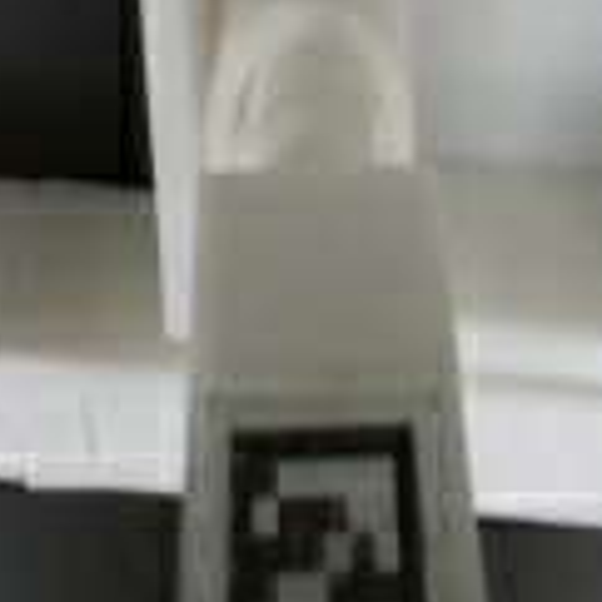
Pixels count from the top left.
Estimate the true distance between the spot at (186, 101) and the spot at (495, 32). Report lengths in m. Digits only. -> 0.065
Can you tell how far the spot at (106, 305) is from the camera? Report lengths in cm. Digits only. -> 15.4
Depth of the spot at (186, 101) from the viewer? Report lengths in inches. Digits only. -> 4.3
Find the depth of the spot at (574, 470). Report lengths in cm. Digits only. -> 15.2
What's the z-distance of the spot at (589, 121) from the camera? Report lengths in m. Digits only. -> 0.153
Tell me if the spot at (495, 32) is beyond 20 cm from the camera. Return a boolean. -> false
